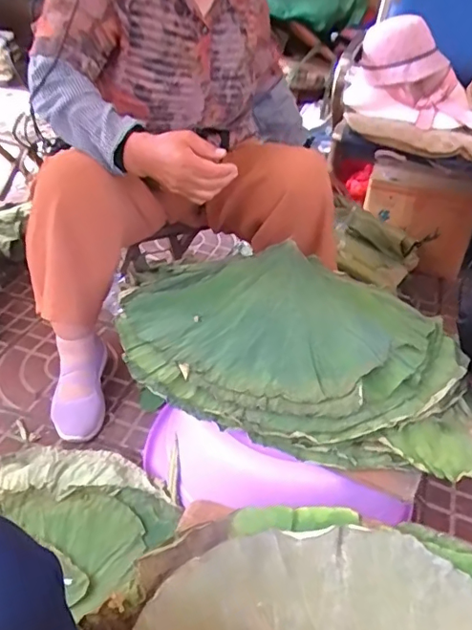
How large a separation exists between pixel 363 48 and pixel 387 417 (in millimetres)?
1198

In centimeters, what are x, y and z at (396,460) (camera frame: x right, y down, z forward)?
(22.9, 20.6, 76.3)

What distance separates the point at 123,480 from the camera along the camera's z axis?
0.921 meters

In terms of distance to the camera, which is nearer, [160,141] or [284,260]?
[160,141]

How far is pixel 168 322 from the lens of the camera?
0.874 m

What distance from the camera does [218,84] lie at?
1038mm

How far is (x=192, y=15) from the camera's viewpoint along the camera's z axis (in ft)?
3.332

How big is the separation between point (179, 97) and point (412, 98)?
0.771 m

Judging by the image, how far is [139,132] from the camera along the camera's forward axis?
88.7 centimetres

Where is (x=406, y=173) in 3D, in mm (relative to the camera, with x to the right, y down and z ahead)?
(479, -397, 1478)

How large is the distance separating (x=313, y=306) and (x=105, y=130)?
0.458m

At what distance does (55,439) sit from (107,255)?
14.23 inches

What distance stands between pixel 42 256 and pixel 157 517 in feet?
1.527

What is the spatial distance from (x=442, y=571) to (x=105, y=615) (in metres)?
0.330

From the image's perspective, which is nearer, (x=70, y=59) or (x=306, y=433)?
(x=306, y=433)

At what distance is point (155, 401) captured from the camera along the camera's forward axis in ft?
3.621

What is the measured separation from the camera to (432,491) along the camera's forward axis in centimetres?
99.8

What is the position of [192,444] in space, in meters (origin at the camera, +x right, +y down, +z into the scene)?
(-0.070, 0.208, 0.875)

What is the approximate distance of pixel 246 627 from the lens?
502mm

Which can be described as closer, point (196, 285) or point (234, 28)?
point (196, 285)

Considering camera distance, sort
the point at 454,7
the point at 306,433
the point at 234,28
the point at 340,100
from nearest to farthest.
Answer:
the point at 306,433, the point at 234,28, the point at 340,100, the point at 454,7

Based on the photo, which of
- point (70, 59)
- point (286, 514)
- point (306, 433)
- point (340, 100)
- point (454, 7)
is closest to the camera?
point (286, 514)

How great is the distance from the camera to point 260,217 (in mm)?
1012
